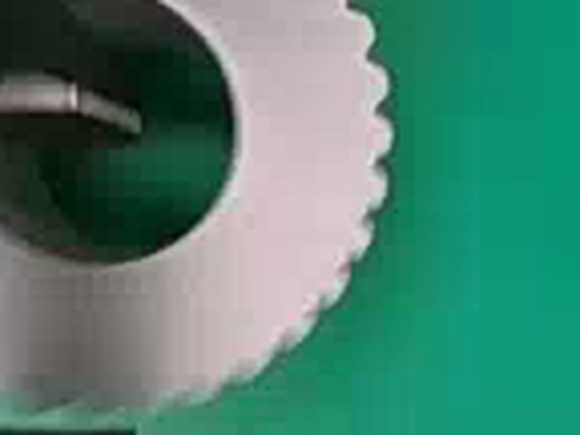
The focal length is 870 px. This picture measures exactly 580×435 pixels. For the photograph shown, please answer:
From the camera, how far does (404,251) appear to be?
0.793 feet

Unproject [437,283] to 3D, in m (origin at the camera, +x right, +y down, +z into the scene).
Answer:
(0.041, 0.018, 0.242)

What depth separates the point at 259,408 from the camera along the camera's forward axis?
24.0 centimetres

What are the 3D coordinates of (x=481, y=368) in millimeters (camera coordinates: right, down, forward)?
(55, 43, 245)

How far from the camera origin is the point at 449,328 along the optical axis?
9.57 inches

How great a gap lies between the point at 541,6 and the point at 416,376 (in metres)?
0.111

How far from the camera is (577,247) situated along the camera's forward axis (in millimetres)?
246

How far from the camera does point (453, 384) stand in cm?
24.4

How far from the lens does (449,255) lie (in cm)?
24.2

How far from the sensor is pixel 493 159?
0.795ft

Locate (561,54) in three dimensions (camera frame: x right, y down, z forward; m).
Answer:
(0.077, -0.047, 0.243)

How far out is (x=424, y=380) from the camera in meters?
0.243

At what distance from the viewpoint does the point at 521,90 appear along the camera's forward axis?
0.242 m
